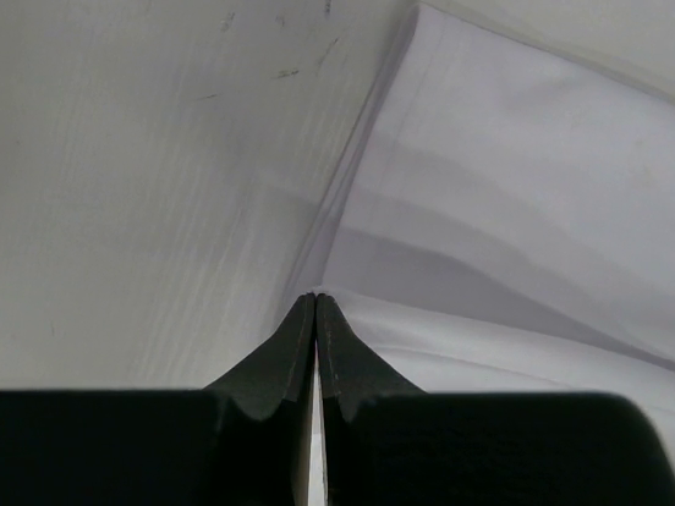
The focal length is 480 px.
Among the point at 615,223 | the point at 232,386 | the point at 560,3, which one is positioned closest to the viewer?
the point at 232,386

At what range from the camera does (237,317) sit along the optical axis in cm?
22.6

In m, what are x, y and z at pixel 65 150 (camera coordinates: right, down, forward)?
(-0.116, -0.044, 0.197)

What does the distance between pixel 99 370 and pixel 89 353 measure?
11 mm

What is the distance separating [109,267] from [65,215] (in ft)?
0.096

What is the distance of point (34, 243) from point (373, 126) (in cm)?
16.1

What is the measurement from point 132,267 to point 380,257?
113 millimetres

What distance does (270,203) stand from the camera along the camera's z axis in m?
0.203

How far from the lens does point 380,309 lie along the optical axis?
217 mm

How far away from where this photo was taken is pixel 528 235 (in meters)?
0.212

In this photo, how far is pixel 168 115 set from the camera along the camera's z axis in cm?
19.1

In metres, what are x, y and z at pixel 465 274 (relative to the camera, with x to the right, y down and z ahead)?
(0.056, 0.009, 0.218)

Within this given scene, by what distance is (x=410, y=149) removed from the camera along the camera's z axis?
0.642ft

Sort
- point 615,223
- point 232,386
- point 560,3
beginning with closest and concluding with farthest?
point 232,386 < point 560,3 < point 615,223

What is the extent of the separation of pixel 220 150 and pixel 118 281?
0.081 metres

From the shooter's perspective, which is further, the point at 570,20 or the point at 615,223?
the point at 615,223

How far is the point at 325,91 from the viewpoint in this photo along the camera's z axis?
185 millimetres

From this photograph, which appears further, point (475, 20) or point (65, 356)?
point (65, 356)

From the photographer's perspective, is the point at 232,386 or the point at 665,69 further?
the point at 665,69

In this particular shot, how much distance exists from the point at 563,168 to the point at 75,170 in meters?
0.205

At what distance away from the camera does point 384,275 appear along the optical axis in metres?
0.218

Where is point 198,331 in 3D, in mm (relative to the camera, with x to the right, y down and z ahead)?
(-68, 37, 229)

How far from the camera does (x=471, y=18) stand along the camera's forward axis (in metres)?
0.177
